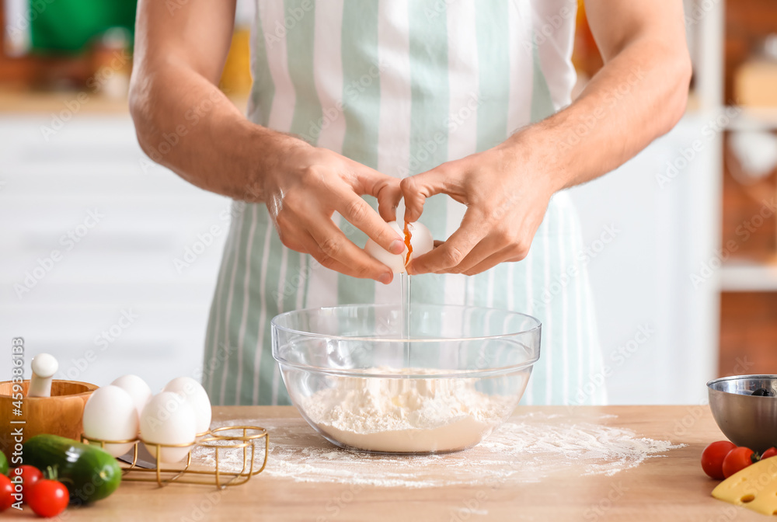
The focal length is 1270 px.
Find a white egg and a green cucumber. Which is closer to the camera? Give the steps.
White egg: at (416, 242), depth ≈ 108.9 cm
Green cucumber: at (75, 466), depth ≈ 90.6 cm
Depths: 90.6 < 108.9
Closer to the camera: green cucumber
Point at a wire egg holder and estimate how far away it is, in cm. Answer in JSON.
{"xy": [200, 441], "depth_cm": 100.5}
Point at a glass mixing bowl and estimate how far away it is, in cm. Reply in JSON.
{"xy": [405, 372], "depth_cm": 104.5}
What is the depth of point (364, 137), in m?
1.319
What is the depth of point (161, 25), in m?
1.326
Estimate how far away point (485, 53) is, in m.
1.336
